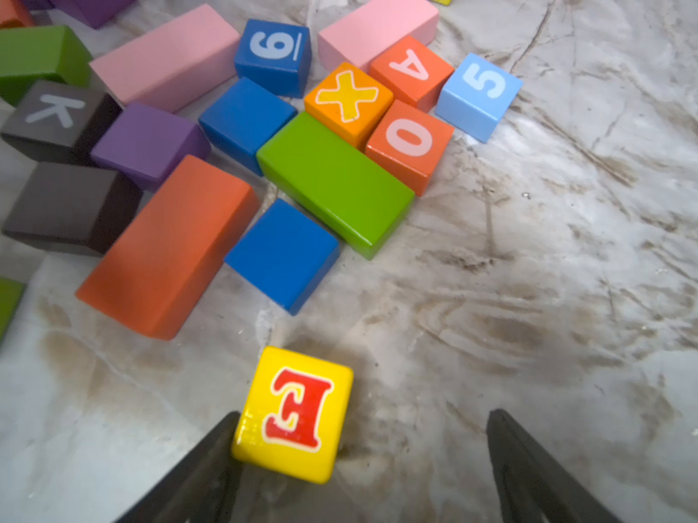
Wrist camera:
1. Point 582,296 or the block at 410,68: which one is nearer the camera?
Point 582,296 sits closer.
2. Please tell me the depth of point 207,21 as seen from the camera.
Maybe 14.4 cm.
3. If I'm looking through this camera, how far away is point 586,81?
Approximately 15.5 cm.
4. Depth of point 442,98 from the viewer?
About 13.6 cm from the camera.
